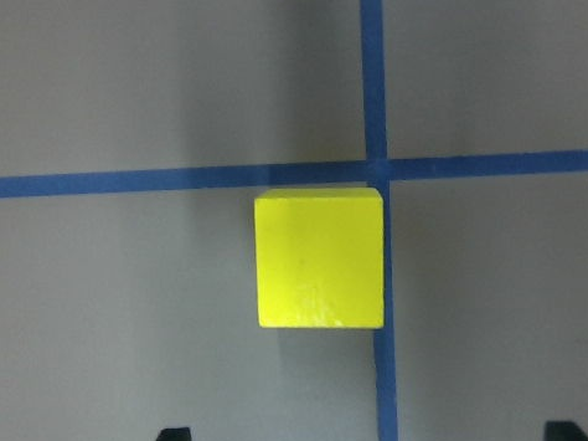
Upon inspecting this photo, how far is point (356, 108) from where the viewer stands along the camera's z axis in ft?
0.856

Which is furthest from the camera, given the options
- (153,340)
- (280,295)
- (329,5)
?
(153,340)

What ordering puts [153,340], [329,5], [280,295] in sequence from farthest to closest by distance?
[153,340]
[329,5]
[280,295]

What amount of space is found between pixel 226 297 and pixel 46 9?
15.4cm

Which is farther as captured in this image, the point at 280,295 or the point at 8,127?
the point at 8,127

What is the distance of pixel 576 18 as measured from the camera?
0.250 m

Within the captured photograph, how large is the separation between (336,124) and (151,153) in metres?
0.087

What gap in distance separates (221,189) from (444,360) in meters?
0.134

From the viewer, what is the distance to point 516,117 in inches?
10.09

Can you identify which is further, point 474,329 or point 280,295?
point 474,329

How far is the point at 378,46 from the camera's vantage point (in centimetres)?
25.7

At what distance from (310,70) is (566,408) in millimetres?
201

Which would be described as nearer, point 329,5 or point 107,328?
point 329,5

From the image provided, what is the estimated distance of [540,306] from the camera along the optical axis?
0.266m

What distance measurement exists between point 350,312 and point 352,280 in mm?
13

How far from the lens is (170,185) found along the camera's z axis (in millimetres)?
272

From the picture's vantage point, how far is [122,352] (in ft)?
0.929

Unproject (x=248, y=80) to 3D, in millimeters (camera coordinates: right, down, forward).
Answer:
(-20, -64, 263)

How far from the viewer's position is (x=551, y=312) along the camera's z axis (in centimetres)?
26.6

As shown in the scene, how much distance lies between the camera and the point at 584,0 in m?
0.248

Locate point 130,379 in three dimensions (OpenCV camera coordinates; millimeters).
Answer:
(-80, 78, 284)

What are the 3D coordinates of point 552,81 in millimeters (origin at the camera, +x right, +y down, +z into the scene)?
(116, -62, 253)

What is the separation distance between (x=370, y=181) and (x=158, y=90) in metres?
0.106
